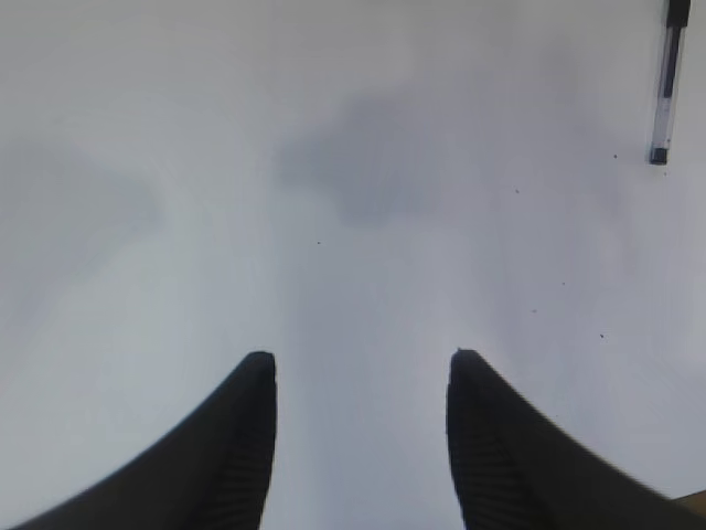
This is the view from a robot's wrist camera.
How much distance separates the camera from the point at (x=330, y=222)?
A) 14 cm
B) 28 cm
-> B
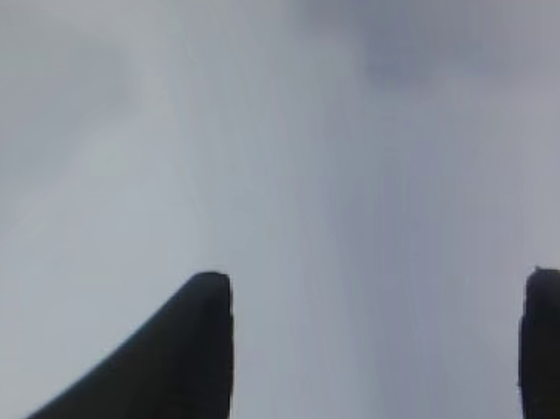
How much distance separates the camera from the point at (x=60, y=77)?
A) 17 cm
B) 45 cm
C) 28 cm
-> C
